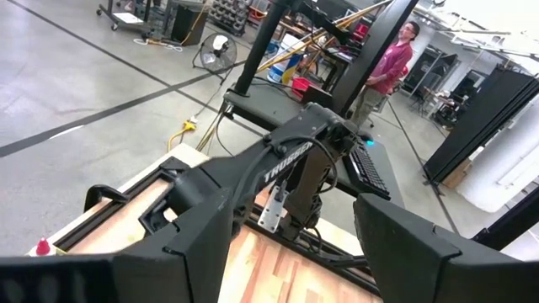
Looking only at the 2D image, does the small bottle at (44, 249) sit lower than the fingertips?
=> yes
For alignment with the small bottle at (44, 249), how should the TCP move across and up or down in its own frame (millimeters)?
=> left by 320, down by 192
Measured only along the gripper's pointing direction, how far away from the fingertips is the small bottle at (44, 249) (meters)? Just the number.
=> 0.202
